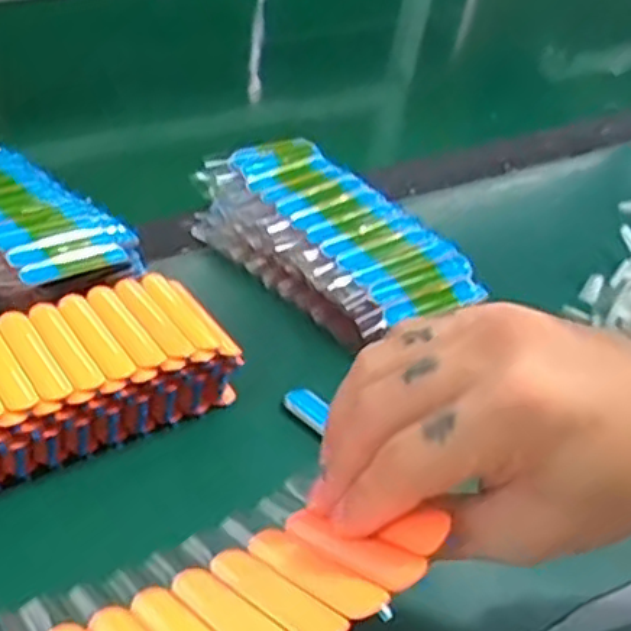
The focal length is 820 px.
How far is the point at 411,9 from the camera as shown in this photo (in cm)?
203.7

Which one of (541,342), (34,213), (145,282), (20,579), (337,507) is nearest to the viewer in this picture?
(541,342)

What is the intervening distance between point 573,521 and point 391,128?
207.3 centimetres

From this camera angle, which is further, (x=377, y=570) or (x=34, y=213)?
(x=34, y=213)

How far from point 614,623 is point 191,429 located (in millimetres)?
213

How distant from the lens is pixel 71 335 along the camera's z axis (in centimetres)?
38.0

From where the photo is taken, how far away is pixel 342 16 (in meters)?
2.243

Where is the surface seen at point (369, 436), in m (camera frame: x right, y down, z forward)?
(0.016, 0.037, 0.252)

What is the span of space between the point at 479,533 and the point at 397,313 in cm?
22.6

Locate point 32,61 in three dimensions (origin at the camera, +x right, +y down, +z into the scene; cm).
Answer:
(-64.6, -57.2, 190.9)

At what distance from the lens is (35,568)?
0.350 m

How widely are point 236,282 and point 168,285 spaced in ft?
0.257

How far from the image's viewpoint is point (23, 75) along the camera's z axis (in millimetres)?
1945

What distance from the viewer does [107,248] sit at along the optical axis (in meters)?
0.461

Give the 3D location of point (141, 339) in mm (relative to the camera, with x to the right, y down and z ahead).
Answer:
(-83, 11, 386)

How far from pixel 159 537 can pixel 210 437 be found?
5.8 cm

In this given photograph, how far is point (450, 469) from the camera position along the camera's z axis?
23.2 cm

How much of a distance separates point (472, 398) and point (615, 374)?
0.045 metres

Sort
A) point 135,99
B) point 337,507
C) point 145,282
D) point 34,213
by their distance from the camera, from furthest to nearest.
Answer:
point 135,99 → point 34,213 → point 145,282 → point 337,507

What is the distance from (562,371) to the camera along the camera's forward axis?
0.233 metres

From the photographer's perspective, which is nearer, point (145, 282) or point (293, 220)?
point (145, 282)

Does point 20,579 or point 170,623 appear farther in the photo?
point 20,579

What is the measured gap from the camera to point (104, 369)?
365mm
